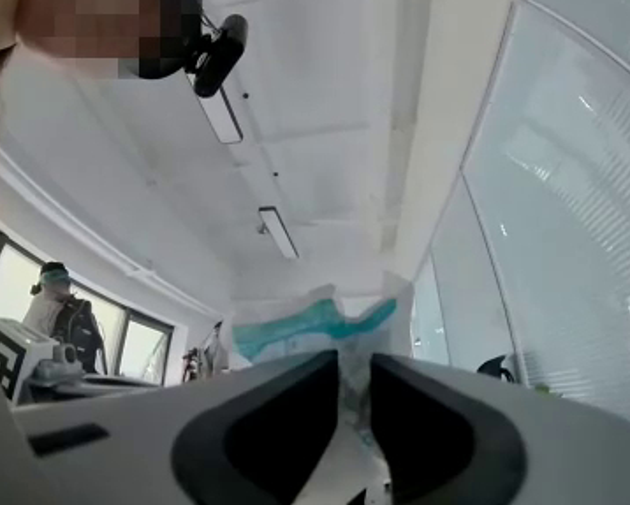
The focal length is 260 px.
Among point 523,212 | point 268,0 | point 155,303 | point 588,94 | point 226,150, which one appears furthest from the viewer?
point 155,303

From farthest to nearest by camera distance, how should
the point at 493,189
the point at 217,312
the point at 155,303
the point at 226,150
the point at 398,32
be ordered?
the point at 217,312 → the point at 155,303 → the point at 226,150 → the point at 398,32 → the point at 493,189

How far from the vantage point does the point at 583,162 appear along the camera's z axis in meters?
0.568

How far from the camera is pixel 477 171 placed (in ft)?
4.469

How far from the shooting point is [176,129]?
8.181 ft

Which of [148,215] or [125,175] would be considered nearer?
[125,175]

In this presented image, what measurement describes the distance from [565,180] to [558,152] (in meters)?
0.112

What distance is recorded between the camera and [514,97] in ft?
2.877

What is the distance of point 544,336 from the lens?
0.845 m

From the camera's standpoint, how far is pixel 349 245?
4.724 meters

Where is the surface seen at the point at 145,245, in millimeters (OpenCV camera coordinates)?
(-1944, -53, 2886)

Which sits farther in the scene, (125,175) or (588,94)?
(125,175)

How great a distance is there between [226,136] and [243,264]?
332.4 centimetres

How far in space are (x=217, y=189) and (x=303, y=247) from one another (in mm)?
1959

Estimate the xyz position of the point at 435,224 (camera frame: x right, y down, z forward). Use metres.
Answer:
(1.094, -0.249, 2.249)

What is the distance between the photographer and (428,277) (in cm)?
265.9

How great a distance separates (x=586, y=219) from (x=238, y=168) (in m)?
3.104

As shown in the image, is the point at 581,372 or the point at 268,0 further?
the point at 268,0

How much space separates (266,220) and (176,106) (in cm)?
153.3

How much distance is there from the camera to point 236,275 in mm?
5022

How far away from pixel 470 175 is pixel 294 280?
379.7cm

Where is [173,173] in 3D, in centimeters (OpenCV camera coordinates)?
(-171.9, -91.1, 301.2)

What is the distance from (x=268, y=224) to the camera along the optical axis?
3.175 meters
